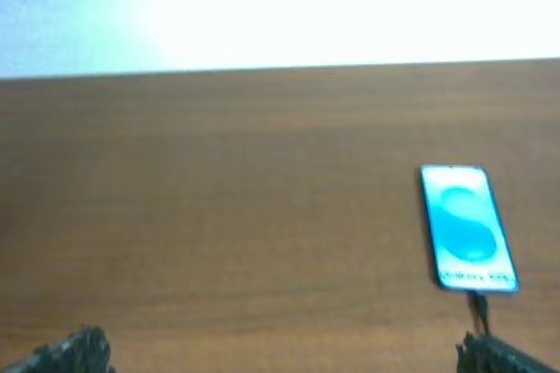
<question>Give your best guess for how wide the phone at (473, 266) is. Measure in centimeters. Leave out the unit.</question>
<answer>7.7</answer>
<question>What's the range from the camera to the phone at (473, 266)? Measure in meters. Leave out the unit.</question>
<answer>0.381</answer>
